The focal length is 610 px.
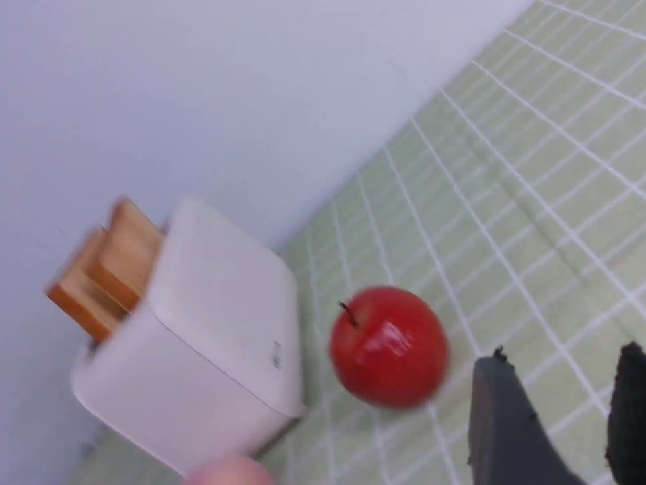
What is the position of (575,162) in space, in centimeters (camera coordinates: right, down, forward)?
(18.7, -6.0, 45.5)

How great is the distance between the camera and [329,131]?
0.78 metres

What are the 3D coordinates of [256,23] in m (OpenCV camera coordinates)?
(-0.078, -0.254, 0.717)

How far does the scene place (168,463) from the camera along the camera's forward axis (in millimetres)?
520

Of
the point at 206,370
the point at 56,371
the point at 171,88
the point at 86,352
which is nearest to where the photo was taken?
the point at 206,370

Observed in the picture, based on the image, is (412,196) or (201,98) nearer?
(412,196)

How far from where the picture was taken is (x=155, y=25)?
2.324 ft

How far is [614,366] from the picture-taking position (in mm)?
319

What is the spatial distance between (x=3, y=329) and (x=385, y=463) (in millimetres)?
672

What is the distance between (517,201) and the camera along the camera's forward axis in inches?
18.97

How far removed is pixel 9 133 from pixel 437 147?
51.1cm

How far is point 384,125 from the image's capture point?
2.565ft

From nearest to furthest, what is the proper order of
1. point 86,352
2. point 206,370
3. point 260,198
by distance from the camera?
point 206,370 → point 86,352 → point 260,198

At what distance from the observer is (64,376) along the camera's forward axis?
0.91m

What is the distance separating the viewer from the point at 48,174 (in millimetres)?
773

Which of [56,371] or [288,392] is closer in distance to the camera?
[288,392]

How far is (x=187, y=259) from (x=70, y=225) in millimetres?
362

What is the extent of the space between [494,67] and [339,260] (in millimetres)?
273

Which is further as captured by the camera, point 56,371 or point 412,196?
point 56,371

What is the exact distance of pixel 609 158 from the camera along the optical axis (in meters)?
0.43

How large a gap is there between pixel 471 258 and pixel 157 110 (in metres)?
0.45

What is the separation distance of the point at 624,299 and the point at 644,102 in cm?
17.6

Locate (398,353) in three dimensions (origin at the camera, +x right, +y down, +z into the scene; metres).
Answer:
(0.048, 0.070, 0.385)
